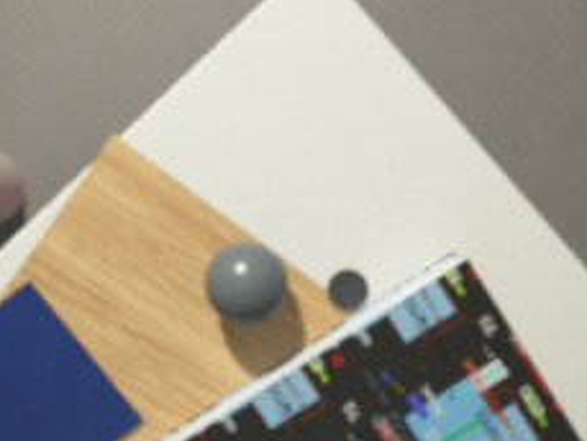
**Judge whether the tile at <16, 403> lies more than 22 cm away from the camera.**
Yes.

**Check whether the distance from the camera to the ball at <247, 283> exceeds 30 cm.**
Yes.

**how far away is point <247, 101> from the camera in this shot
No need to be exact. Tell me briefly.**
Approximately 44 cm.

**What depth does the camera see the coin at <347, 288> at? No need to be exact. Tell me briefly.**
I'd say 45 cm.

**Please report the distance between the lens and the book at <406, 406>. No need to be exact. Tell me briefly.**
42 cm or so.

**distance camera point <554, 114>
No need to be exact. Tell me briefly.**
Estimated at 107 cm.

